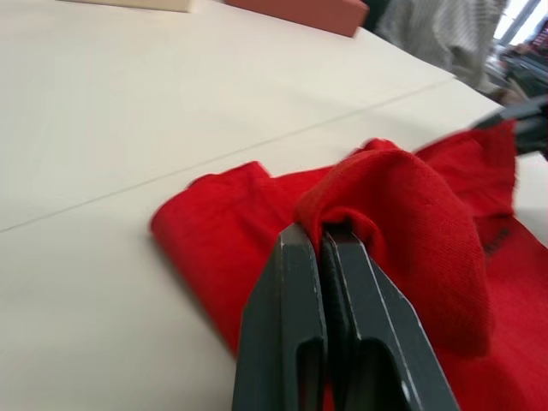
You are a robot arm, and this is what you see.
proximity winner the point at [390, 225] vs the point at [294, 271] - The point at [294, 271].
proximity winner the point at [184, 216] vs the point at [337, 123] - The point at [184, 216].
proximity winner the point at [312, 265] vs the point at [194, 199] - The point at [312, 265].
lens-to-point at [473, 274] distance - 3.2 inches.
